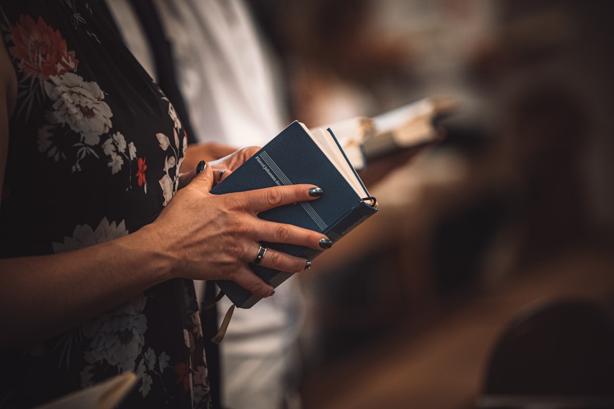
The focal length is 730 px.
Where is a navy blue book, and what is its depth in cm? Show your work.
Position in the image: (312, 215)
Endpoints: (239, 307), (332, 136)
Size in pixels = √((332 − 239)² + (307 − 136)²) = 195 px
Real size ≈ 17.5 cm
Depth = focal length × real size / size in pixels = 730 × 17.5 / 195 = 65.5 cm
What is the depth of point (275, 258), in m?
0.66
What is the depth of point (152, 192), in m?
0.68
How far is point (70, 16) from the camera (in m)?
0.66
